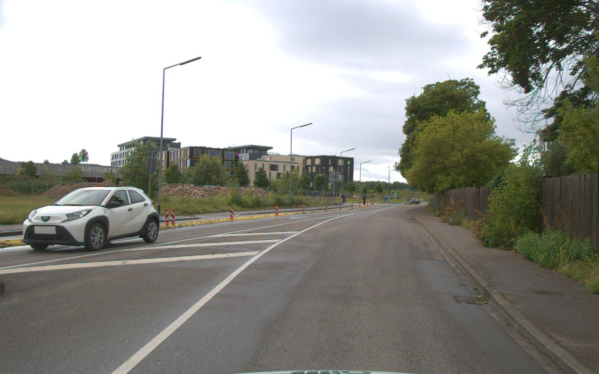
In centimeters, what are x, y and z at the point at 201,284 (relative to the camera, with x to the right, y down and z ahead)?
(-167, 154, 813)

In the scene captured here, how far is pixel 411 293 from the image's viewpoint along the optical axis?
8.23 metres

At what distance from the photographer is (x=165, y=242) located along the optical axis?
14138mm

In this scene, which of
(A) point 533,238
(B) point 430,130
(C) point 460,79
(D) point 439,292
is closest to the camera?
(D) point 439,292

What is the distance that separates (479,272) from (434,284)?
4.62ft

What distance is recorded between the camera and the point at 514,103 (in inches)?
1063

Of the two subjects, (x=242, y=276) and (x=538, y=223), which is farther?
(x=538, y=223)

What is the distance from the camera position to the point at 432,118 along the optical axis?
44.8 meters

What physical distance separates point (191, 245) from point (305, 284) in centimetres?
584

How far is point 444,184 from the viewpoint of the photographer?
126 ft

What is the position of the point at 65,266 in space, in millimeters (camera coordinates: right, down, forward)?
(-4282, 1403, 9028)

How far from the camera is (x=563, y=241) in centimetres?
1134

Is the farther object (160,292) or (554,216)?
(554,216)

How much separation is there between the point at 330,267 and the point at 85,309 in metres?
5.59

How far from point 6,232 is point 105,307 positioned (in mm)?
12623

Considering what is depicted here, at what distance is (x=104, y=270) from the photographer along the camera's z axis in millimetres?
8860

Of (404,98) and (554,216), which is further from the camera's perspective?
(404,98)

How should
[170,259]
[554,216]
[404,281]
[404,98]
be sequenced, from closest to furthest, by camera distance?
[404,281] < [170,259] < [554,216] < [404,98]

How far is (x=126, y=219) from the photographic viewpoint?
13.0 meters

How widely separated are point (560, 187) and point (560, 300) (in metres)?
6.55

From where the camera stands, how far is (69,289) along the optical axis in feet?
23.6

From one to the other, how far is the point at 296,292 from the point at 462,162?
33.7 m

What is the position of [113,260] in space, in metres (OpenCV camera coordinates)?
(-3.81, 1.46, 10.07)
